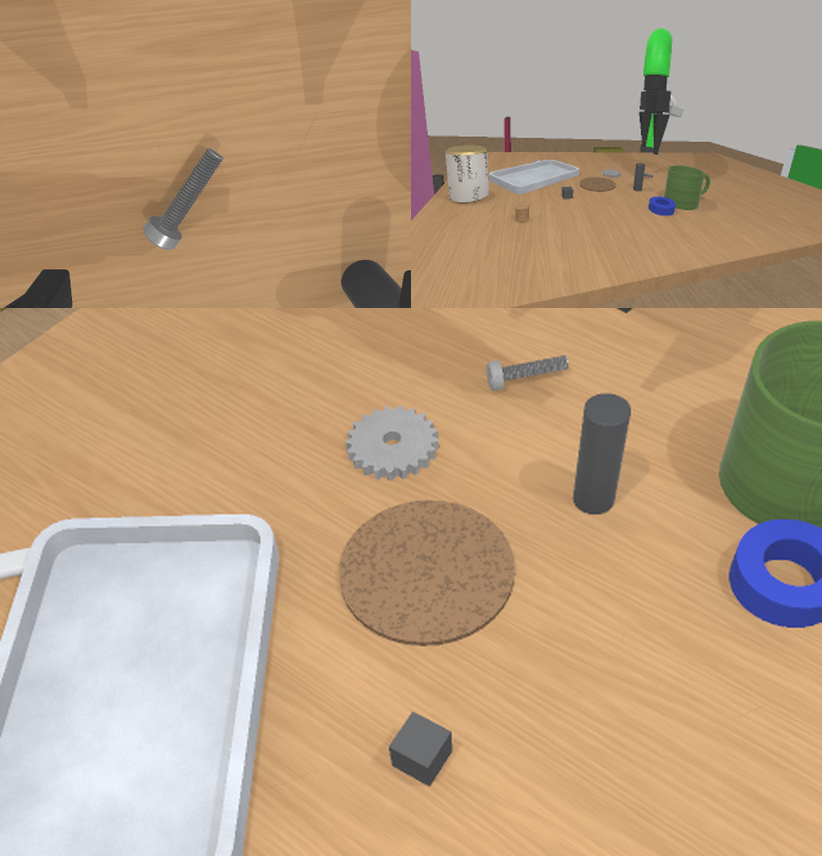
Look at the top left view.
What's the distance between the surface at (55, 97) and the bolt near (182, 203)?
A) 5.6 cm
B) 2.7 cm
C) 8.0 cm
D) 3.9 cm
C
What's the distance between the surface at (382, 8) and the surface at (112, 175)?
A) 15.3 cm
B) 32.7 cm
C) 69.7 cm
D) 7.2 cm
A
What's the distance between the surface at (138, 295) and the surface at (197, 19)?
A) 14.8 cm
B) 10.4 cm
A
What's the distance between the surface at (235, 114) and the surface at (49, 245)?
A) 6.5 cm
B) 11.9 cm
B
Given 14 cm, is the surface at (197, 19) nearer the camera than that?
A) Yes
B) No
B
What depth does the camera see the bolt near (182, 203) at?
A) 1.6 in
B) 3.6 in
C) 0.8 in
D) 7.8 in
D
